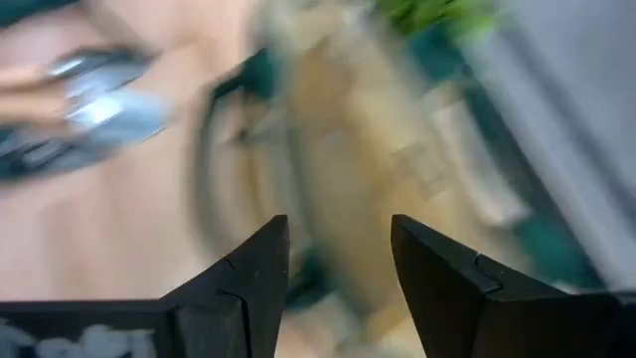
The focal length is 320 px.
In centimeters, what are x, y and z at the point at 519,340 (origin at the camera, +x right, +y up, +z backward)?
(3.4, -2.7, -5.3)

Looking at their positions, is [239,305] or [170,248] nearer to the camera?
[239,305]

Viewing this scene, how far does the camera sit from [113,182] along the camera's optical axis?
0.273 m

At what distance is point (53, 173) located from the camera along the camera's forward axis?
0.886 feet

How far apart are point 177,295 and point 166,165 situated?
0.818 feet

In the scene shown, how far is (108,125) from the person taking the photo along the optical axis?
0.284 metres

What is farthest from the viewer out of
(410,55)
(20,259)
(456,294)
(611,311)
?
(20,259)

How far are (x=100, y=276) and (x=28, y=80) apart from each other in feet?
0.624

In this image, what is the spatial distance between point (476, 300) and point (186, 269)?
0.244 m

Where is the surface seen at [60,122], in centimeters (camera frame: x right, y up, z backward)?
(-22.4, 4.7, -28.0)

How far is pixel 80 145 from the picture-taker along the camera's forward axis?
27.7 cm

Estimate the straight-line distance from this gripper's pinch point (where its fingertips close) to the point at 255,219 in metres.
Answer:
0.171

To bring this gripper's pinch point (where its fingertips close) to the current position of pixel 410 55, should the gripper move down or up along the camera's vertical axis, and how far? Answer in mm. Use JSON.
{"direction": "up", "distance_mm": 83}

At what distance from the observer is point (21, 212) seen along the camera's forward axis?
0.259 metres

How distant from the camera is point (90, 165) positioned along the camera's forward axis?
27.5 cm

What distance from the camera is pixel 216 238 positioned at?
269mm

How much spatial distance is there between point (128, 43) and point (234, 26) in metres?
0.102

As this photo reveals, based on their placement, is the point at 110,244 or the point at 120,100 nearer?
the point at 110,244

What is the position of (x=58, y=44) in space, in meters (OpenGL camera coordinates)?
(-0.244, 0.125, -0.303)

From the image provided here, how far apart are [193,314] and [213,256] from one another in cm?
24.1

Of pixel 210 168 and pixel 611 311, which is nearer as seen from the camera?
pixel 611 311

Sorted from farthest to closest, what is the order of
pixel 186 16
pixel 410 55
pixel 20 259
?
pixel 186 16 > pixel 20 259 > pixel 410 55

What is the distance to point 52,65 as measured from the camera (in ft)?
0.973

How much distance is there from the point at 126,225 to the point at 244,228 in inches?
3.79

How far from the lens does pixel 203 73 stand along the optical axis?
0.310m

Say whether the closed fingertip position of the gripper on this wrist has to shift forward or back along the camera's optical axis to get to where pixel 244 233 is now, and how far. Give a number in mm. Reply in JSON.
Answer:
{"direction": "forward", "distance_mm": 164}

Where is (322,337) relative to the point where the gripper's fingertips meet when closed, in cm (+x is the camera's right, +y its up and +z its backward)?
(-0.5, -10.9, -14.7)
